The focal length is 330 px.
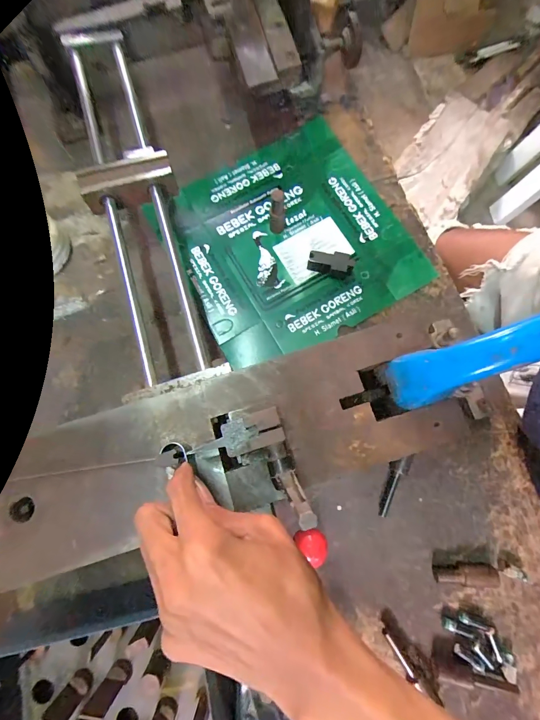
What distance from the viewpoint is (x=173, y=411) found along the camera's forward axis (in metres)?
0.280

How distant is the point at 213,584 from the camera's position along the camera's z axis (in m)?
0.166

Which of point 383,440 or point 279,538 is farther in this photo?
point 383,440

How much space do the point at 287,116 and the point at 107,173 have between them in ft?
1.015

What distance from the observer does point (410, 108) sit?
1.533 metres

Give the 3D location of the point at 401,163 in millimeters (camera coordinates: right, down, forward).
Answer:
(506, -756, 1285)

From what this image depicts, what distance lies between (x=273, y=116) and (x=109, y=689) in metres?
0.711

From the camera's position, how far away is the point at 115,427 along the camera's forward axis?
0.279 m

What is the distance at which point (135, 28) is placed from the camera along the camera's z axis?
414mm

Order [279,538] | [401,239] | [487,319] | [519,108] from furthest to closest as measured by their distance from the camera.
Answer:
1. [519,108]
2. [487,319]
3. [401,239]
4. [279,538]

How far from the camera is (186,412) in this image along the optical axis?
0.278 metres

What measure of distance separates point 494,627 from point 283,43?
661 mm

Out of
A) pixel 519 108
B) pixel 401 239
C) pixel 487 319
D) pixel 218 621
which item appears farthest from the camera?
pixel 519 108

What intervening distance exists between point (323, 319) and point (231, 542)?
0.296 m

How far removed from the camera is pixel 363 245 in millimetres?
442

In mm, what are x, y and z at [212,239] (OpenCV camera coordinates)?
(-77, -161, 446)

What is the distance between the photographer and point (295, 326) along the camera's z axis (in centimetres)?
41.9

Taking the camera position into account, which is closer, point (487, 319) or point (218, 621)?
point (218, 621)

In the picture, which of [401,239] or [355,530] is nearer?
[355,530]

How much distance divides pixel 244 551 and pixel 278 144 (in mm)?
509

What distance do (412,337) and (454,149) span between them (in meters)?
1.350

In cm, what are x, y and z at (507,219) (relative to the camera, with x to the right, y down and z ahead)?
(94.1, -55.8, 132.2)

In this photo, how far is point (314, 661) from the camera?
16.3 centimetres
